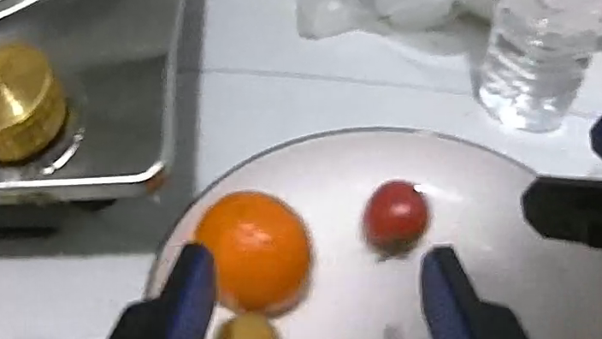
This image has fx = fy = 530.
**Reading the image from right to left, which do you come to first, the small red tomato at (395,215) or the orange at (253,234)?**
the small red tomato

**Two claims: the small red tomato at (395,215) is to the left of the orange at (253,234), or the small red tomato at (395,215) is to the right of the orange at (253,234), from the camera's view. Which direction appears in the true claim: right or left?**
right

